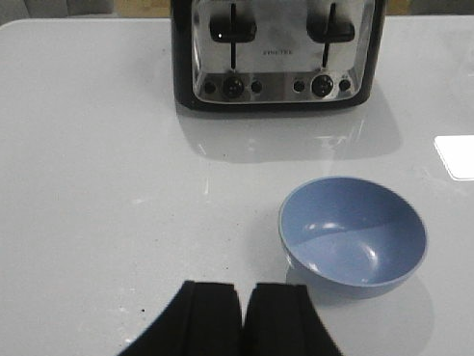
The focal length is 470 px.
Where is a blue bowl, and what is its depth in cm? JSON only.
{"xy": [353, 236], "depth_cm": 48.2}
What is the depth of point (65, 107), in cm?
64.4
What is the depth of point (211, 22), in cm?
55.2
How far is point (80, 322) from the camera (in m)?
0.42
